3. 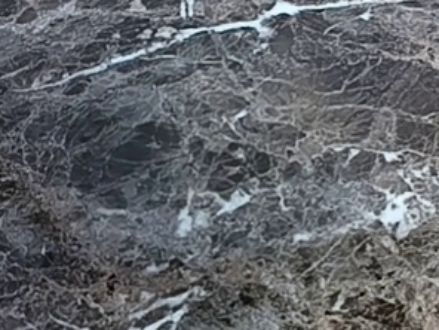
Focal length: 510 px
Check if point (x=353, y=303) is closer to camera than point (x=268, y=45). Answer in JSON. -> {"result": true}
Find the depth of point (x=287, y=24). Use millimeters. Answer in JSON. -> {"result_mm": 337}
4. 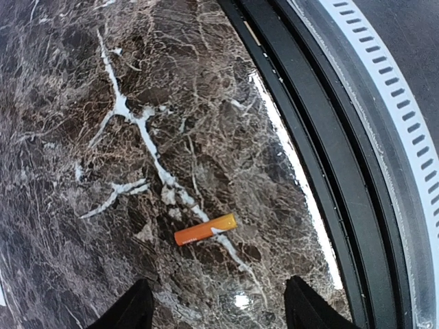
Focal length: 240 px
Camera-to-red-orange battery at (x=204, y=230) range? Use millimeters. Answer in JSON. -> {"result_mm": 152}
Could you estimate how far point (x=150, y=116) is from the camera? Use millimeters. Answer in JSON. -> {"result_mm": 175}
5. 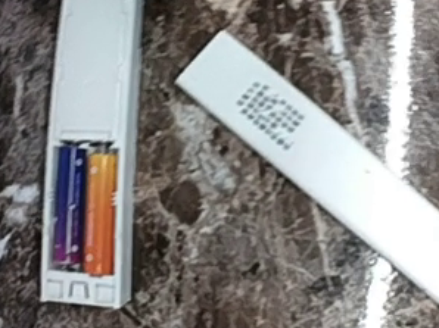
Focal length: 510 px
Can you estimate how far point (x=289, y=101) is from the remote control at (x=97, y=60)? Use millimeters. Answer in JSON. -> {"result_mm": 74}
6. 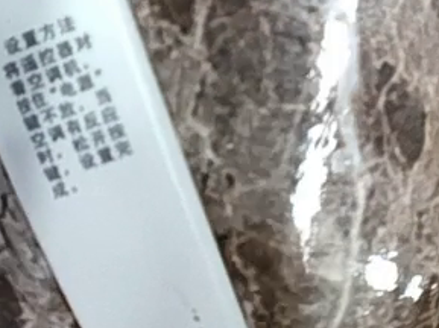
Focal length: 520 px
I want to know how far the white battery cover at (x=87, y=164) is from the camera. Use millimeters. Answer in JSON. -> {"result_mm": 82}
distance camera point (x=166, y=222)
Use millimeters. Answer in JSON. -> {"result_mm": 86}
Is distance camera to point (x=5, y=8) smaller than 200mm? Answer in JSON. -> {"result": true}
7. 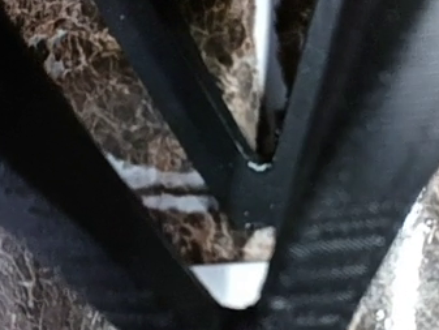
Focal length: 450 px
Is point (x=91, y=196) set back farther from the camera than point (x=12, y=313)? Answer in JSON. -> {"result": false}
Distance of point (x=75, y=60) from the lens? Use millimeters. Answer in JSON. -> {"result_mm": 100}
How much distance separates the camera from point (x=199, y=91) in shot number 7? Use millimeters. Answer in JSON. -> {"result_mm": 85}
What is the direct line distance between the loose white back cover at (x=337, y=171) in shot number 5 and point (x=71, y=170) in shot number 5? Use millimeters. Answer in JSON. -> {"result_mm": 99}
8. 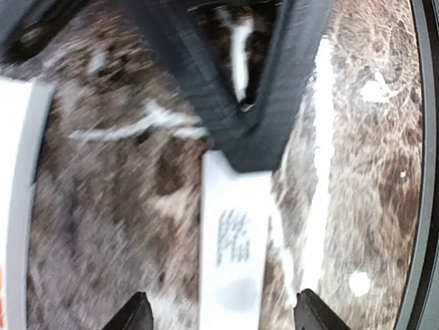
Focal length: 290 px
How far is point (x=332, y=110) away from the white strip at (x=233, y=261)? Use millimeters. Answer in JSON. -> {"result_mm": 83}
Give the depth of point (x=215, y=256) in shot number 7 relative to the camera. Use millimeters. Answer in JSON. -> {"result_mm": 98}
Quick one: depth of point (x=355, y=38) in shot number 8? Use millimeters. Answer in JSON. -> {"result_mm": 123}
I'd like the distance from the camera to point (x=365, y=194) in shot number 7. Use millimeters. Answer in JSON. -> {"result_mm": 35}
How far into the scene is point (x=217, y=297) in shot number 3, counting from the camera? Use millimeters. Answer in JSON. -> {"result_mm": 255}
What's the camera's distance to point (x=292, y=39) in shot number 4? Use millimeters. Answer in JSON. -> {"result_mm": 169}
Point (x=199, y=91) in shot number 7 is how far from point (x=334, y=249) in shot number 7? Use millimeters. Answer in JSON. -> {"result_mm": 53}
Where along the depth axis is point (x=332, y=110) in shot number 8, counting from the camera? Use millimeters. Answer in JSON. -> {"result_mm": 125}
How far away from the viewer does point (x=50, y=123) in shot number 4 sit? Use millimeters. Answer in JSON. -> {"result_mm": 188}
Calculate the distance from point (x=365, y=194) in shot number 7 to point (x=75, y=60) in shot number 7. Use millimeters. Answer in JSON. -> {"result_mm": 84}
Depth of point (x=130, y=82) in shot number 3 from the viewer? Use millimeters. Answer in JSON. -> {"result_mm": 320}
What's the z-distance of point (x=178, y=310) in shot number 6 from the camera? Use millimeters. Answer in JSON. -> {"result_mm": 91}
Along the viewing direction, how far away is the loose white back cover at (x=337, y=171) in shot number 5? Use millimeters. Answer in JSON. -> {"result_mm": 190}
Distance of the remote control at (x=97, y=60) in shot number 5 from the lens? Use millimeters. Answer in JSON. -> {"result_mm": 177}
